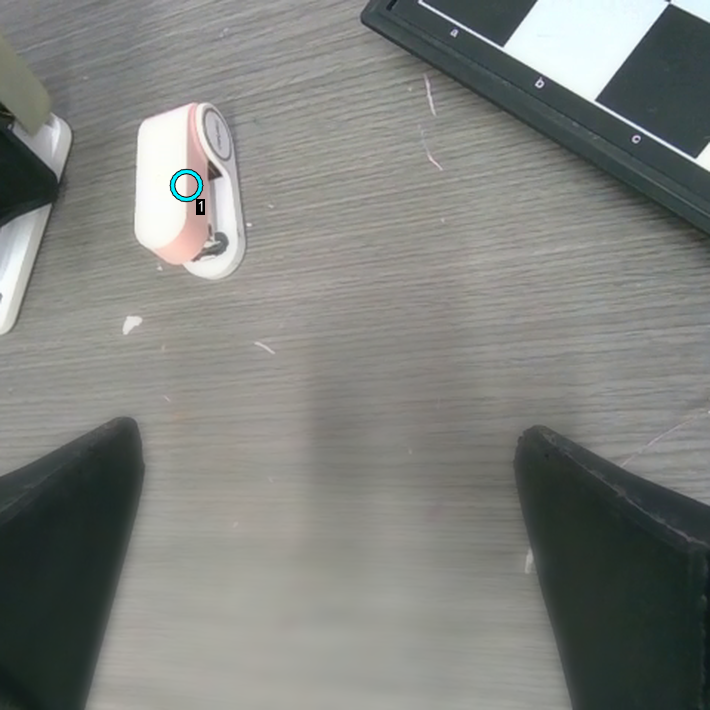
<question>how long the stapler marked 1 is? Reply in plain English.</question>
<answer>close to 6.2 centimetres</answer>
